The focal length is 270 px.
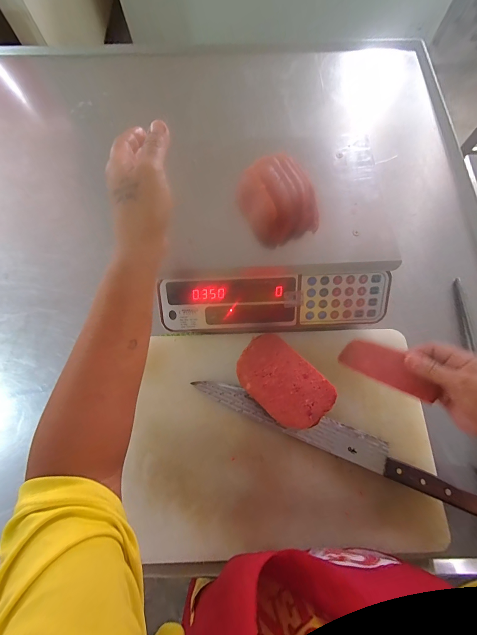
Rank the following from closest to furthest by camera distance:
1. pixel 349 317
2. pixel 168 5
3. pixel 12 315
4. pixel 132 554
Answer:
pixel 132 554
pixel 349 317
pixel 12 315
pixel 168 5

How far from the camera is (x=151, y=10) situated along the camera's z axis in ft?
5.25

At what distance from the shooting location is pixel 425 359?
1.049 ft

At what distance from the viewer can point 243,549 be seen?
1.150 ft

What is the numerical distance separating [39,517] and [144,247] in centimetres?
20.0

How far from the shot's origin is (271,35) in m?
1.74

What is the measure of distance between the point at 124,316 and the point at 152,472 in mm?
263

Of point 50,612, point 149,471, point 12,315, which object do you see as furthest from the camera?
point 12,315

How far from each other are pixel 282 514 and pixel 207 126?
79.9 centimetres

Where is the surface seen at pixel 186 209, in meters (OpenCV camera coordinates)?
(-0.113, -0.234, 0.594)

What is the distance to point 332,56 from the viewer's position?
690 millimetres

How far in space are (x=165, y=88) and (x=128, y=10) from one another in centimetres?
162.3

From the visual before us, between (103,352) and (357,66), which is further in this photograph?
(357,66)

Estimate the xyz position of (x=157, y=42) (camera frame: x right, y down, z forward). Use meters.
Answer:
(-0.513, -1.736, 1.731)

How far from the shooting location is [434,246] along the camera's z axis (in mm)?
518

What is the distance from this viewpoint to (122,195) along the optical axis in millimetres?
220

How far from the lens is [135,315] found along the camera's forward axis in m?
0.23

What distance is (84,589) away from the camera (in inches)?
6.06

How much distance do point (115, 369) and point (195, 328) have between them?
0.21 m

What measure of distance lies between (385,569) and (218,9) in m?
2.41

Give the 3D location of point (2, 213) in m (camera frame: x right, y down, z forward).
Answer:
(-0.488, -0.216, 0.569)

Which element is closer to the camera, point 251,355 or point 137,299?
point 137,299

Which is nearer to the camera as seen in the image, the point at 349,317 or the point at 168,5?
the point at 349,317
